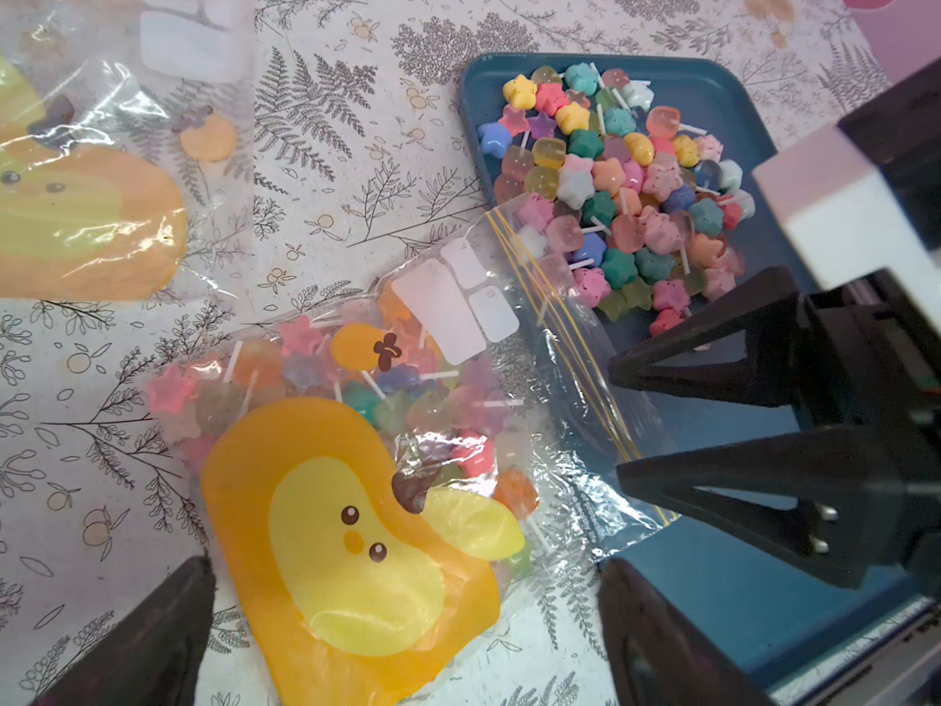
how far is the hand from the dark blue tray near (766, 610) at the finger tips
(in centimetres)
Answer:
26.8 centimetres
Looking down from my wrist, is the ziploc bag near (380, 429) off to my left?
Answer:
yes
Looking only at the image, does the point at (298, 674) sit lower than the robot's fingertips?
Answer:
yes
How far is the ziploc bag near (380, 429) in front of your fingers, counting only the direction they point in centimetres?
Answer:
9.5 centimetres
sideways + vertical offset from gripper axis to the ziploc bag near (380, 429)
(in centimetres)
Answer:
1.4 centimetres left and 4.3 centimetres down
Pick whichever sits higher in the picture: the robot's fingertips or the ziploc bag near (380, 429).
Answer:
the ziploc bag near (380, 429)
